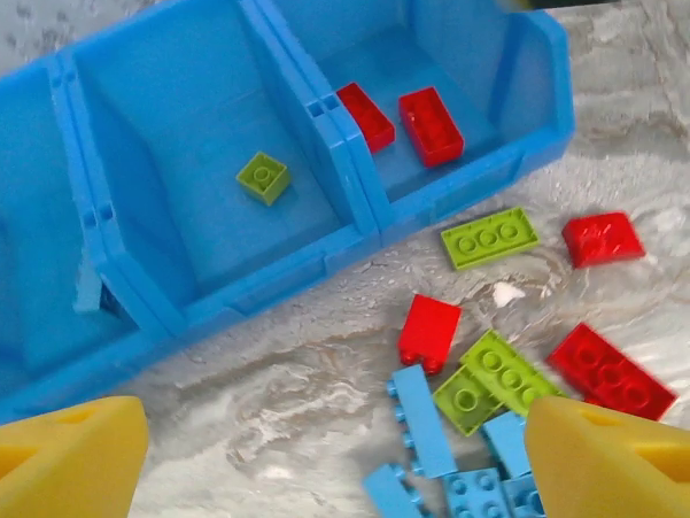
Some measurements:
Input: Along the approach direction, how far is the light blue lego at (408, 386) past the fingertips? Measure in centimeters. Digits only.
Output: 15
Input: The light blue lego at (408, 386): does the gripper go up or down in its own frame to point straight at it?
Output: down
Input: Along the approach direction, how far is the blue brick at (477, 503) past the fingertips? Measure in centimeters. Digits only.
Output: 10
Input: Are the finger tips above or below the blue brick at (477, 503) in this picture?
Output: Above.
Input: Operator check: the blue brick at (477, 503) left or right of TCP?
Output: right
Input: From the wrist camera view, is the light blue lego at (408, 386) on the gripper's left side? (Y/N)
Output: N.
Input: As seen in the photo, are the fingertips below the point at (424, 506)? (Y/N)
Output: N.
